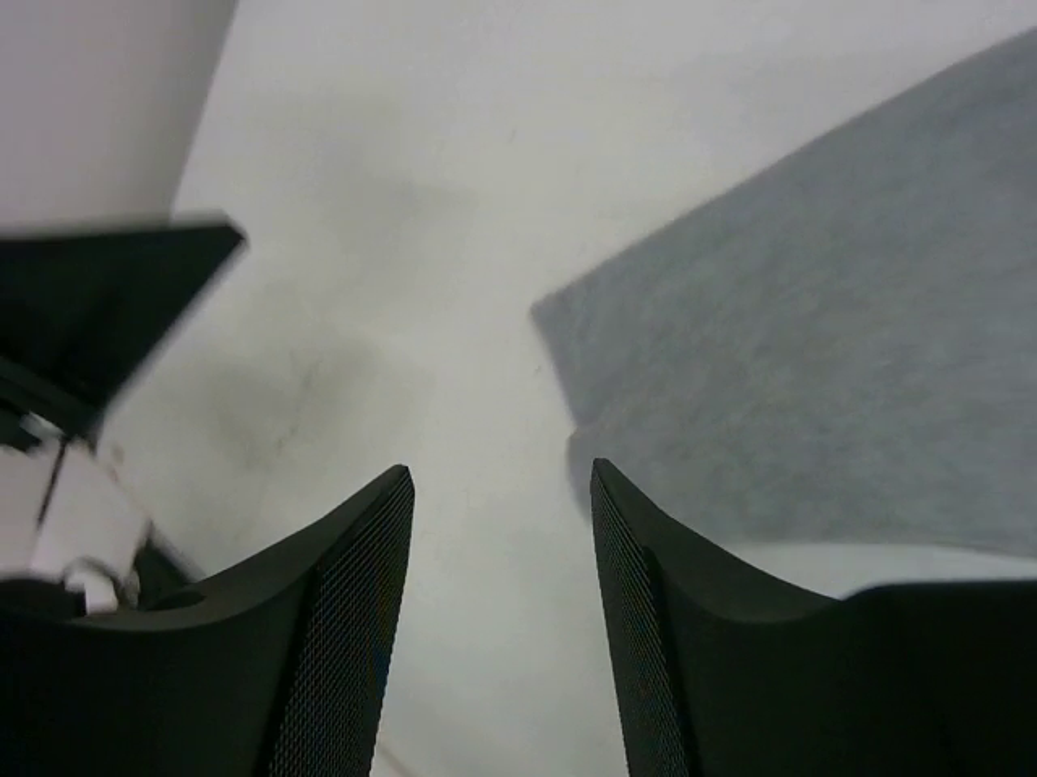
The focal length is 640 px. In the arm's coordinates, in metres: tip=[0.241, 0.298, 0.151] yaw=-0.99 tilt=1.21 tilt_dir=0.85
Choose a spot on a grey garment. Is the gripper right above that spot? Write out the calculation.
Grey garment: pixel (804, 365)
Going straight down, the gripper lands at: (707, 508)
Error right in the picture ≈ 0.043 m
Error up in the picture ≈ 0.052 m
Picture right, in the arm's axes = (cos(yaw), sin(yaw)) = (cos(-0.99), sin(-0.99)) = (0.549, -0.836)
Picture up, in the arm's axes = (-sin(yaw), cos(yaw)) = (0.836, 0.549)
Move = error right × picture right + error up × picture up = 0.043 × (0.549, -0.836) + 0.052 × (0.836, 0.549) = (0.067, -0.007) m
Target = tip + move = (0.241, 0.298) + (0.067, -0.007) = (0.308, 0.291) m
Length of the move = √(0.067² + (-0.007)²) = 0.067 m
Lined up (within 0.02 m)? 0.067 ≥ 0.02, so no
